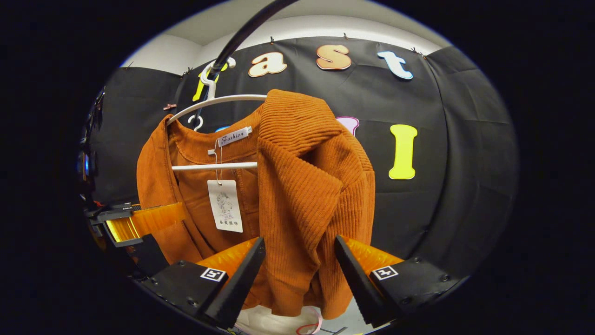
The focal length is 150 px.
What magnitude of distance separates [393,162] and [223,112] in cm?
91.9

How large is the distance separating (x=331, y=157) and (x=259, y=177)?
0.072 meters

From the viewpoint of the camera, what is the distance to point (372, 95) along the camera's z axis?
0.564 m

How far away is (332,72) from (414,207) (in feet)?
2.920

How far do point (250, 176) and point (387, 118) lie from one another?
65.6 centimetres

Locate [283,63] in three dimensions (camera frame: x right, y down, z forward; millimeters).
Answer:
(-88, -700, 623)

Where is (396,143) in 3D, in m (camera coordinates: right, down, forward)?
(0.443, -0.142, 0.551)

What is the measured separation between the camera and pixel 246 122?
0.191 m

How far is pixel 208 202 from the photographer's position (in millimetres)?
205

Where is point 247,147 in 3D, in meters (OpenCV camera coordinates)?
(-0.067, -0.036, 0.186)

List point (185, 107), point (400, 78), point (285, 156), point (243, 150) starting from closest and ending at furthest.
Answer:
point (285, 156) → point (243, 150) → point (400, 78) → point (185, 107)

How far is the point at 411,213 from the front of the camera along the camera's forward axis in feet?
1.845

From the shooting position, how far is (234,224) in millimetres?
201

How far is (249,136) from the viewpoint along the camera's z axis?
0.185 m

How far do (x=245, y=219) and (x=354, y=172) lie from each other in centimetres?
17.1

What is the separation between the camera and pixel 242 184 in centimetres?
19.7

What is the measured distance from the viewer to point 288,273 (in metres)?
0.137

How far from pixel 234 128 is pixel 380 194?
0.636 metres

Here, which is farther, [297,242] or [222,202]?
[222,202]

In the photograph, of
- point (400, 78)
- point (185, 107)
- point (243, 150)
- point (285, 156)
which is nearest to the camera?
point (285, 156)

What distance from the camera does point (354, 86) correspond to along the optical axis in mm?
580

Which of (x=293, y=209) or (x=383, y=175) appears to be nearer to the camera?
(x=293, y=209)

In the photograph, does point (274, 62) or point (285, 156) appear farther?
point (274, 62)
